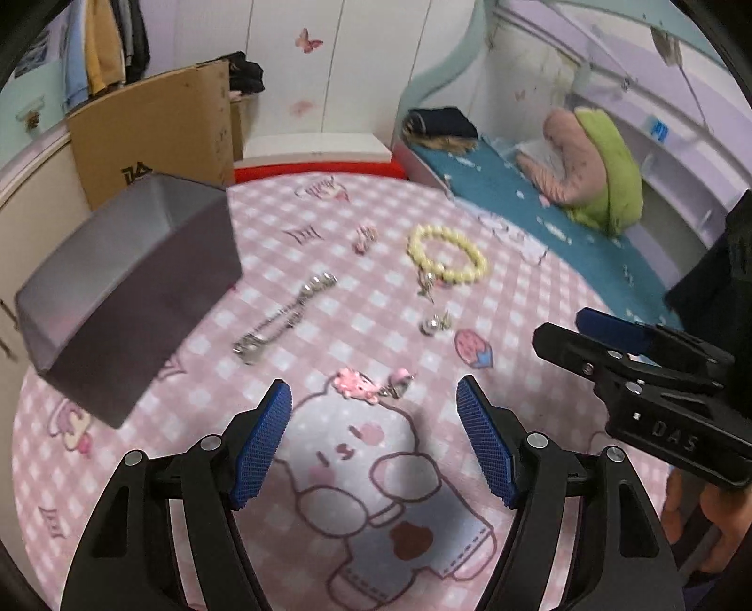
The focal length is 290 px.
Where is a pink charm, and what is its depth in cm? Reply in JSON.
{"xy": [351, 382], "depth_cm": 15.2}
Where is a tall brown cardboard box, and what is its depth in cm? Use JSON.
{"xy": [168, 124], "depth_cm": 46.5}
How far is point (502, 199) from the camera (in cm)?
98.5
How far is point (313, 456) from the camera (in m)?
0.129
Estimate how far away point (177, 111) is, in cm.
45.0
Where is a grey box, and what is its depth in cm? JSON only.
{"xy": [147, 304], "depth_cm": 11.3}
